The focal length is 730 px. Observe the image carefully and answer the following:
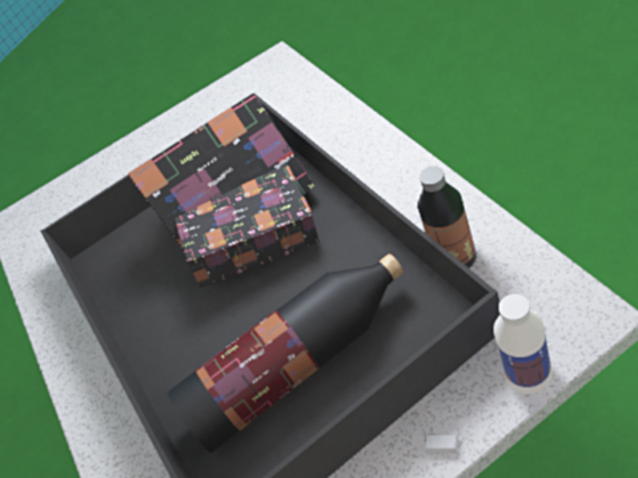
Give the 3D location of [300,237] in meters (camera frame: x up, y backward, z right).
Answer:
(0.002, -1.028, -0.025)

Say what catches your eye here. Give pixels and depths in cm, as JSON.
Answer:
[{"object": "box", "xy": [215, 161], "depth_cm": 105.0}, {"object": "bottle", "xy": [280, 352], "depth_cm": 85.4}, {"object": "block", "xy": [441, 444], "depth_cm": 79.3}]

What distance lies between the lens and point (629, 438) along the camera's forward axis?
4.523ft

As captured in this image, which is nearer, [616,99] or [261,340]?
[261,340]

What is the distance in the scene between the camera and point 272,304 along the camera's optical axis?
1011 mm

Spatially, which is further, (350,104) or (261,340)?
(350,104)

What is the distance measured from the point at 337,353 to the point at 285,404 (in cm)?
8.7

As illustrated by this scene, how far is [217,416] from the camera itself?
0.84m

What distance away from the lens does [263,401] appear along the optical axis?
85.7 cm

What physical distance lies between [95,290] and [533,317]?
68.8 cm

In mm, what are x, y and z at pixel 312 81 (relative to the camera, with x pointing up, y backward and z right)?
(287, -1329, -12)

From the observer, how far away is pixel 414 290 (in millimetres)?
946

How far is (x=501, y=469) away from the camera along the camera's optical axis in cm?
142.6

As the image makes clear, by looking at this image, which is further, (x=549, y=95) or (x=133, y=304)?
(x=549, y=95)

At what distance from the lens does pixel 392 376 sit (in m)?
0.79

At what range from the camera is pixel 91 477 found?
930mm

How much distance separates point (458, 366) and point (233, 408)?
0.26m

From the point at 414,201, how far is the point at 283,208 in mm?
192
